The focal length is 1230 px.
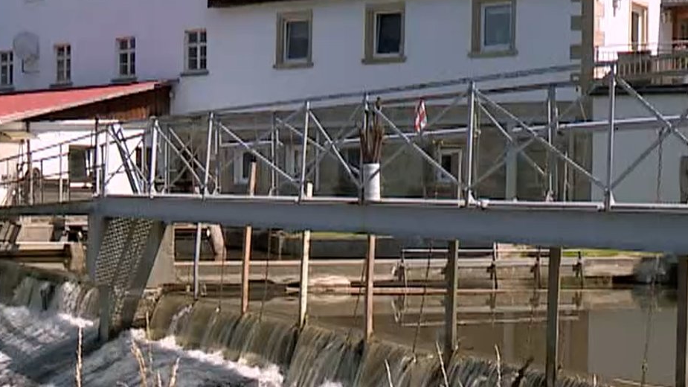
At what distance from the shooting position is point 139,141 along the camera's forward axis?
104 feet

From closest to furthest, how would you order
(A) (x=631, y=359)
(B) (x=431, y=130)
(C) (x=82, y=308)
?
(B) (x=431, y=130), (A) (x=631, y=359), (C) (x=82, y=308)

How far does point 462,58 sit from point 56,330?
11.1 meters

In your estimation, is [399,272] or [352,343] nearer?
[352,343]

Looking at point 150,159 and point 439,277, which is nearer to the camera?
point 150,159

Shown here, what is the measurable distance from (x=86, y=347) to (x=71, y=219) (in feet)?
33.0

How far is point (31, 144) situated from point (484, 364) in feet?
63.8

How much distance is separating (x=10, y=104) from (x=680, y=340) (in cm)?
2518

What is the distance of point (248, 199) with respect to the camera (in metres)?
14.3

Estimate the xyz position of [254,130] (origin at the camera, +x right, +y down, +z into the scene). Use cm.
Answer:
(-218, -154, 3042)

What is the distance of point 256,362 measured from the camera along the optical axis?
1514 cm

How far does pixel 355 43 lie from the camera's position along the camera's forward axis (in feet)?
94.8

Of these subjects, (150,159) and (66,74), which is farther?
(66,74)

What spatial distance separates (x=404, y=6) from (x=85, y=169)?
28.0 ft

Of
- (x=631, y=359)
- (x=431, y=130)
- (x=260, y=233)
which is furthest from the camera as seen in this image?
(x=260, y=233)

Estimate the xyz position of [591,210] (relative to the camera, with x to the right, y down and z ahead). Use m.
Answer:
(1.90, 0.13, 9.30)

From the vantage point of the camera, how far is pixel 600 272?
2284 centimetres

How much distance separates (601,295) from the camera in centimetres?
2230

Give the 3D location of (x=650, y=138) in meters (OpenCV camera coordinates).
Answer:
(6.23, -1.13, 24.60)

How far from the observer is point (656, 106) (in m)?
23.9

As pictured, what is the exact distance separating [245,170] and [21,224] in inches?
225

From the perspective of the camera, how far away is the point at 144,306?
1851 centimetres

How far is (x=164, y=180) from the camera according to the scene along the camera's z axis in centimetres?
1712
